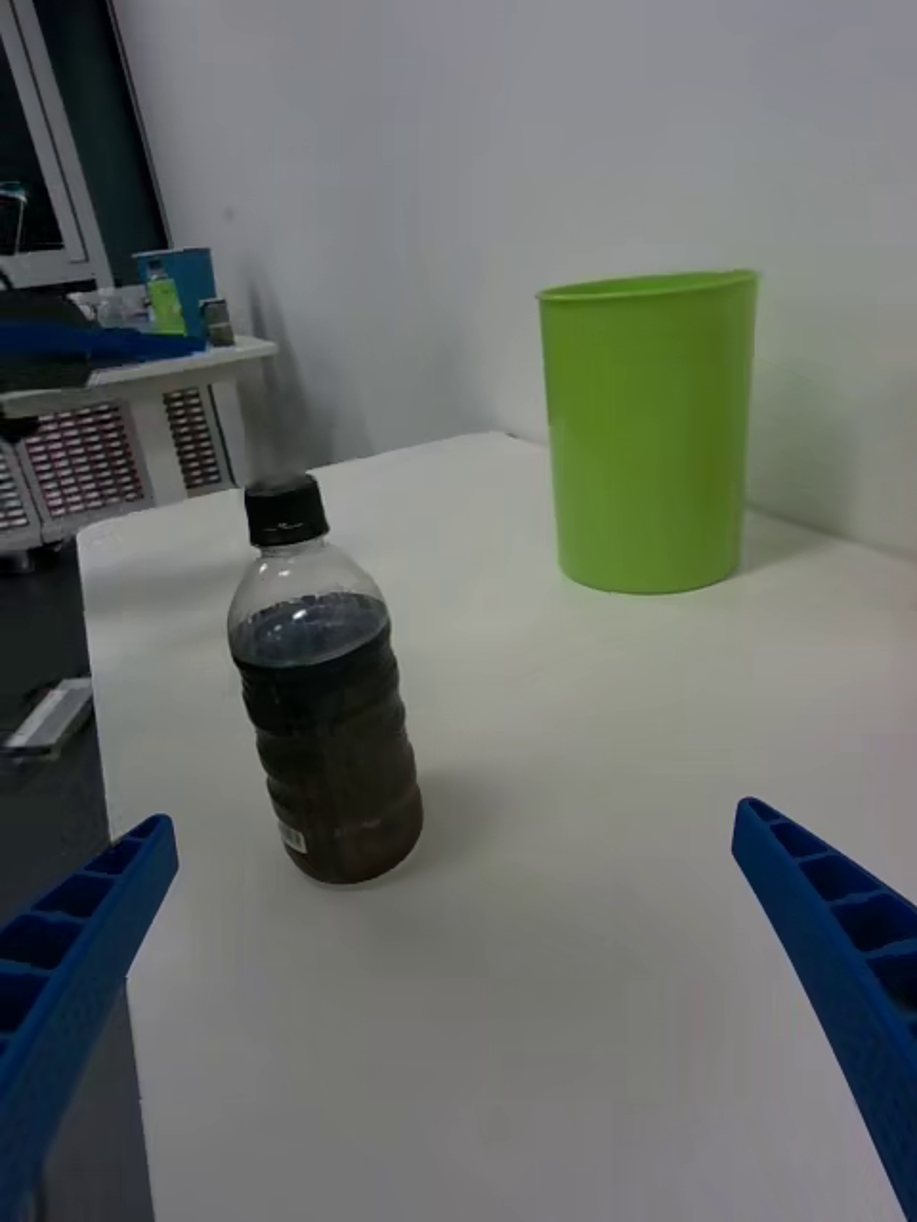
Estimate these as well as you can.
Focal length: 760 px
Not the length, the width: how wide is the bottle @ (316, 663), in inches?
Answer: about 2.5 in
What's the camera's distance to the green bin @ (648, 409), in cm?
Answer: about 52.5 cm
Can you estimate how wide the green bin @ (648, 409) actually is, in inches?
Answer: about 5.8 in
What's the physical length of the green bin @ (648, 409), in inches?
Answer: about 10.3 in
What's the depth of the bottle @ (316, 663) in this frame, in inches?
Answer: about 11.6 in
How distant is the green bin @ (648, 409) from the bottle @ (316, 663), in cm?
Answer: about 34.1 cm
